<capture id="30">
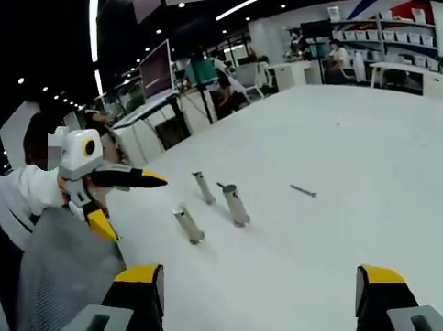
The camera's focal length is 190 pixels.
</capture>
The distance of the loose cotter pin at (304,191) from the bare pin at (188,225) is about 0.19m.
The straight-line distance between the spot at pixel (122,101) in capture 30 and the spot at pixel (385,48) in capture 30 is 6.79m.
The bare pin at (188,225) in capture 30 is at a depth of 0.26m.
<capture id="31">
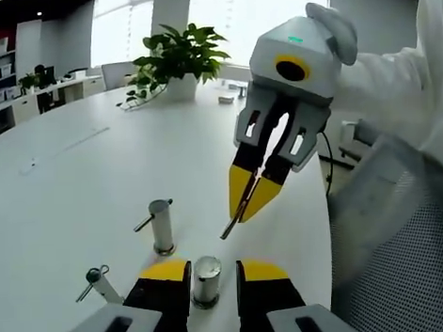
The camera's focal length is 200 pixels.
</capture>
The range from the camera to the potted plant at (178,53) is 0.71m.
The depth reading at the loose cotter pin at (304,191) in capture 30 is 0.29m.
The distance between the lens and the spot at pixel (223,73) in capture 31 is 2.38m.
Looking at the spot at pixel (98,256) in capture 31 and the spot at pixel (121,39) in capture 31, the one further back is the spot at pixel (121,39) in capture 31.
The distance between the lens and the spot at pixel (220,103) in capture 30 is 2.38m.
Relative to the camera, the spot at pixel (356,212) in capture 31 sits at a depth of 0.25m.
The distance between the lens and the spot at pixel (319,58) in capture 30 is 3.13m.
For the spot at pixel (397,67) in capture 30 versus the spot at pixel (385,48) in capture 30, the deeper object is the spot at pixel (385,48) in capture 30.
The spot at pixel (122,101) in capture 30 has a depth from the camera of 4.60m.
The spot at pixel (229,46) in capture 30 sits 5.27m from the camera.
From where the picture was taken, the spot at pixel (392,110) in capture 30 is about 0.45m away.
